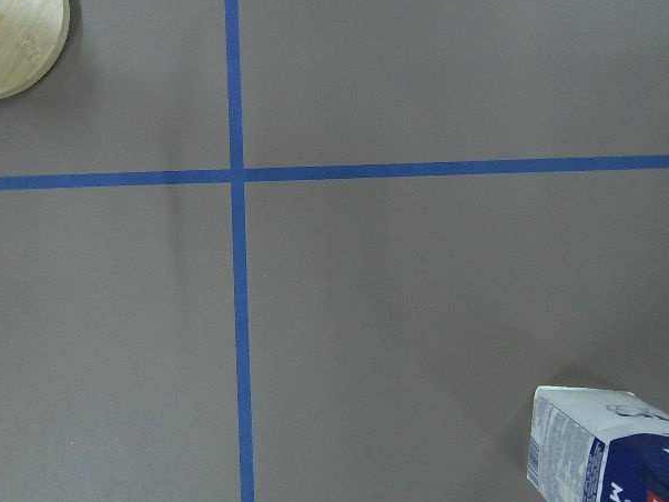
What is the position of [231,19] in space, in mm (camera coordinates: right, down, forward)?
(-77, -174, 389)

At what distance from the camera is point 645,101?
383mm

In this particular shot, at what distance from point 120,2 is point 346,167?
21.1 cm

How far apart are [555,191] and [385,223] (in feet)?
0.424

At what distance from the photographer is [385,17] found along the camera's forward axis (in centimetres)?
38.7

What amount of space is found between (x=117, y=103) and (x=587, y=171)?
357mm

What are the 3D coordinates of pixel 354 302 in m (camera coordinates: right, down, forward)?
(0.015, 0.039, 0.388)

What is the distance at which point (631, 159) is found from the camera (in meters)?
0.383

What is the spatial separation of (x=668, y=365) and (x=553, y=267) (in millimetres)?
114

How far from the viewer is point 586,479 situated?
29.5 centimetres

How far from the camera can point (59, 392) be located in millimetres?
392

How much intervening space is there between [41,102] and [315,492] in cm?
36.0

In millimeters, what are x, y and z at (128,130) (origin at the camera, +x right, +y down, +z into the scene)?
(-155, -91, 391)

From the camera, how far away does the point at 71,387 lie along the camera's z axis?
1.284 ft

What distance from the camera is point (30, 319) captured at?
1.286ft

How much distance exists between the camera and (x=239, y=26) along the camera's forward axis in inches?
15.33

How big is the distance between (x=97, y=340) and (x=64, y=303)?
37mm

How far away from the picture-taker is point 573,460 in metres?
0.314
